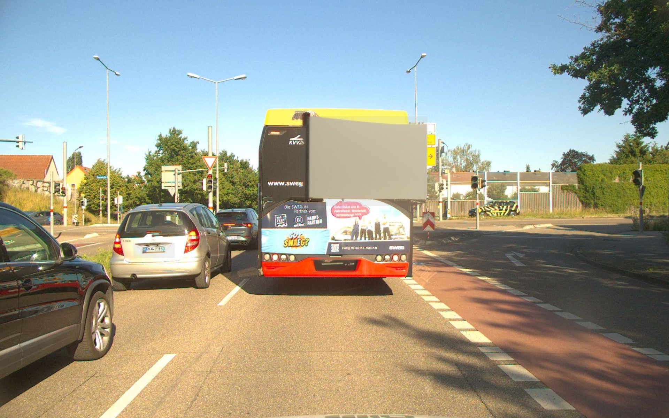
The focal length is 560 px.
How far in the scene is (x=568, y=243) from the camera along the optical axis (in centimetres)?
2261

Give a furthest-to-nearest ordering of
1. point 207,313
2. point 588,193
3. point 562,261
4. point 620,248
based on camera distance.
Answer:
point 588,193 → point 620,248 → point 562,261 → point 207,313

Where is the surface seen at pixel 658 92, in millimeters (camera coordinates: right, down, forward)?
(8940, -3041, 15804)

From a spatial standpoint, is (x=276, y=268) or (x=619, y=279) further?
(x=619, y=279)

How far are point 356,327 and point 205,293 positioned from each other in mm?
3856

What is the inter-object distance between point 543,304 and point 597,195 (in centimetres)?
6220

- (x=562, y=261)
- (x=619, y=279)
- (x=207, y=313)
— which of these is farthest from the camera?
(x=562, y=261)

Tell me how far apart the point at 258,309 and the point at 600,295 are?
6.08 m

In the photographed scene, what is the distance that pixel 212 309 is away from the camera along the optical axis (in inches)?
334

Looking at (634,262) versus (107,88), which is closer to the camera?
(634,262)

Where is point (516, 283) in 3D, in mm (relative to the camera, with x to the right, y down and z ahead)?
(3600, 1518, 11470)

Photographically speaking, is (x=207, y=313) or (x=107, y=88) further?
(x=107, y=88)

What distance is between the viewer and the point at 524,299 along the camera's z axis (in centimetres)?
945

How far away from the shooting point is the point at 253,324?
737cm

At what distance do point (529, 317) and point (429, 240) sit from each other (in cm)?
1512

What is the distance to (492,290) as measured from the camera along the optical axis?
10.5 metres

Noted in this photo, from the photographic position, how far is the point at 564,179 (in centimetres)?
6622

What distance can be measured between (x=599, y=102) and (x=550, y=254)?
557 cm

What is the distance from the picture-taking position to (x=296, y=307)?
865 centimetres

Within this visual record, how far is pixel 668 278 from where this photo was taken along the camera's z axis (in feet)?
37.7

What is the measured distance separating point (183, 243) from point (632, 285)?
897 centimetres

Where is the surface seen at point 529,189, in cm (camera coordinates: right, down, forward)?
(2210, -177, 6581)

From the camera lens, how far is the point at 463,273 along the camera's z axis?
13077mm
